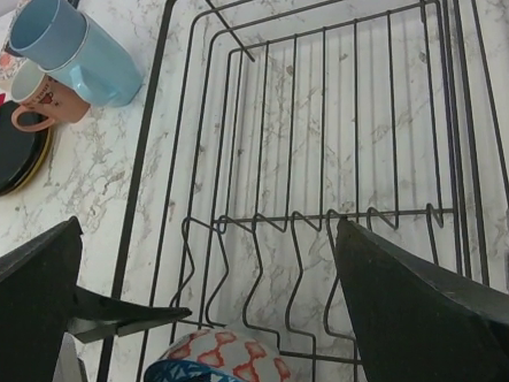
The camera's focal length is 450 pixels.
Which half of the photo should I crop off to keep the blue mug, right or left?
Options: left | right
right
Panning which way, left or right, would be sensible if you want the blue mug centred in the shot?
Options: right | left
left
